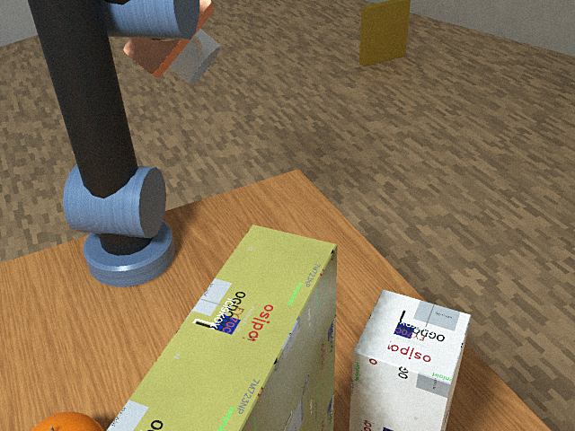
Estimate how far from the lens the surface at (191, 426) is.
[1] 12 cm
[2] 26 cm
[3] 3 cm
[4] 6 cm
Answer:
[2] 26 cm
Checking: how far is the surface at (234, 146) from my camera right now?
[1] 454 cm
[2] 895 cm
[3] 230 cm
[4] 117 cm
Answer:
[3] 230 cm
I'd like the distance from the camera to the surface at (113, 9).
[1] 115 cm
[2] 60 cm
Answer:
[2] 60 cm
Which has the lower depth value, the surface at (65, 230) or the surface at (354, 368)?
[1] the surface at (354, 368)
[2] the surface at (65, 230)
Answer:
[1] the surface at (354, 368)
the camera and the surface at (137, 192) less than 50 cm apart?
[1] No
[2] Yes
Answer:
[1] No
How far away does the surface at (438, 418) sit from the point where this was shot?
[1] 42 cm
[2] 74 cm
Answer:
[1] 42 cm
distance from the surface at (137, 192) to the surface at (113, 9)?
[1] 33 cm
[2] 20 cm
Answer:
[2] 20 cm
